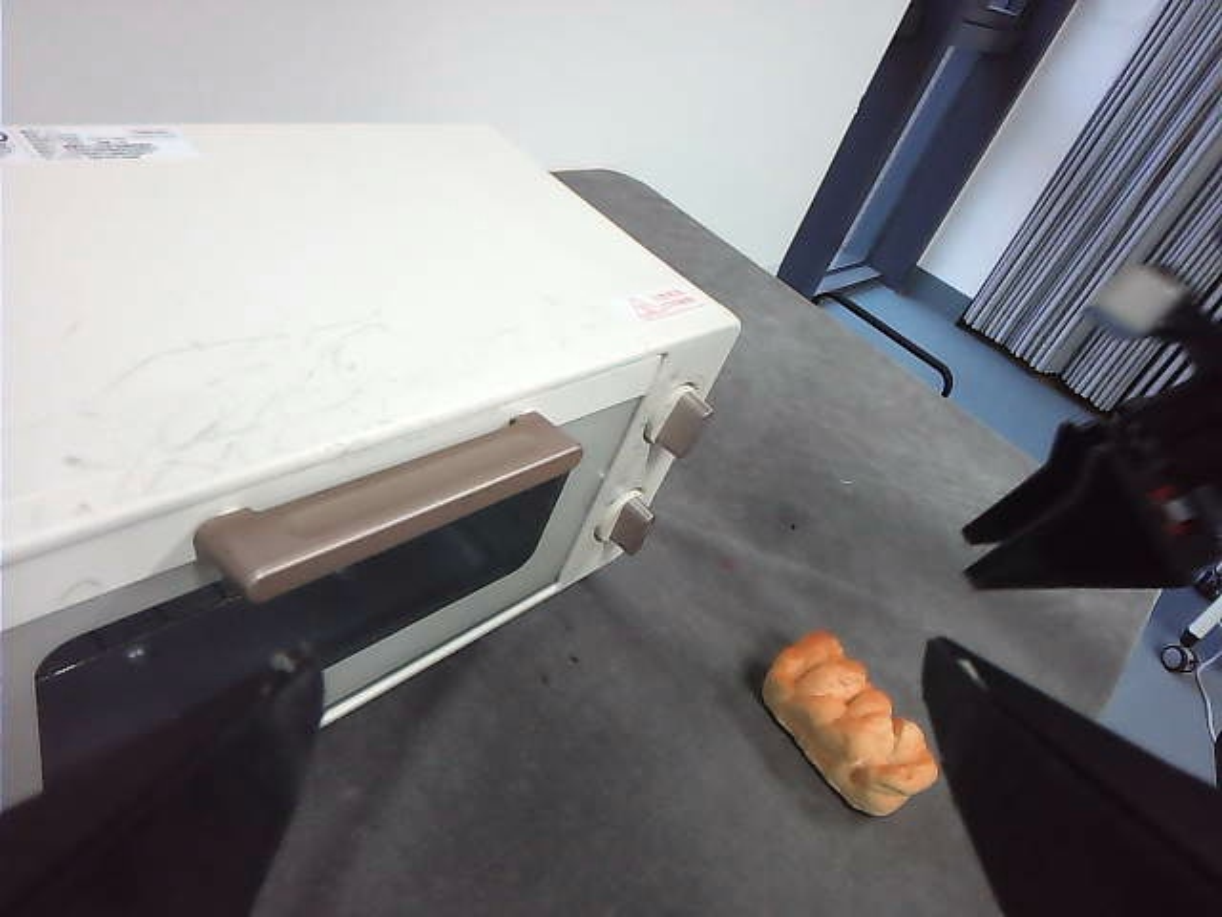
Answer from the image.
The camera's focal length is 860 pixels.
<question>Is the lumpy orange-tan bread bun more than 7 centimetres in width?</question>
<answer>Nope</answer>
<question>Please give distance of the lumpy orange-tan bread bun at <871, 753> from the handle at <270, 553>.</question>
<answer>35.0 centimetres</answer>
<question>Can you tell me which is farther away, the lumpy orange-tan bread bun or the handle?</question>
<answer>The lumpy orange-tan bread bun</answer>
